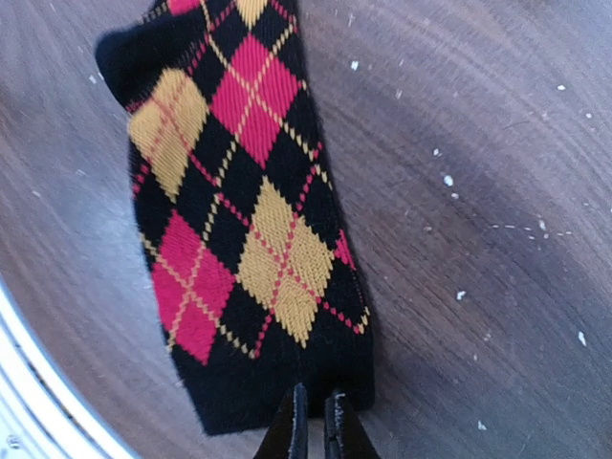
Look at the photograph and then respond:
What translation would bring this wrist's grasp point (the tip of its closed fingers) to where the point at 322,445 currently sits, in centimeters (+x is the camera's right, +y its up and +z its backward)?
(0.3, -3.4, -1.9)

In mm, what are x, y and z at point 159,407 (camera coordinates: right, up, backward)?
(-66, -78, -115)

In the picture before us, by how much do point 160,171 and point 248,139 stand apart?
0.038 m

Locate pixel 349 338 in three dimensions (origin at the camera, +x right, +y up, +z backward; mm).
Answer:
(14, -40, -113)

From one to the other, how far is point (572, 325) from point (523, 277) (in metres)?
0.041

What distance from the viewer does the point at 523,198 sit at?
11.7 centimetres

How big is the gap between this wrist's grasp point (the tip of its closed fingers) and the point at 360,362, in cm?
2.7

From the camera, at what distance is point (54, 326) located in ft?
0.390

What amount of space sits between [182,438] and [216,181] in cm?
11.2

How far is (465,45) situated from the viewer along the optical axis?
0.123 metres

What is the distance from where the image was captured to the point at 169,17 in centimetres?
12.3

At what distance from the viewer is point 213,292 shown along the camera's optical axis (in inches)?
4.53

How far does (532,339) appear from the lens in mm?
112

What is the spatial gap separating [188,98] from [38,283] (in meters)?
0.118

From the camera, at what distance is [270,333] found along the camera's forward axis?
0.113 meters

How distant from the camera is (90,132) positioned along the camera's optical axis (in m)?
0.125

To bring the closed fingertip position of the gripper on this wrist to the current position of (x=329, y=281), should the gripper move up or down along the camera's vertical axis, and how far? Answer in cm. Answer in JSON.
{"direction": "up", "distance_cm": 3.5}

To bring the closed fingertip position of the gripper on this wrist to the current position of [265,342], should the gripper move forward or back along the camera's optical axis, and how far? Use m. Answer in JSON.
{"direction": "forward", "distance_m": 0.021}

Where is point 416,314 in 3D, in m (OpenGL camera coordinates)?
(0.040, -0.033, -0.115)

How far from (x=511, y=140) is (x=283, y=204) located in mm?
101

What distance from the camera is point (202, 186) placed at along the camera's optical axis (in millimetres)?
118

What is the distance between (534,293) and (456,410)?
0.195 feet
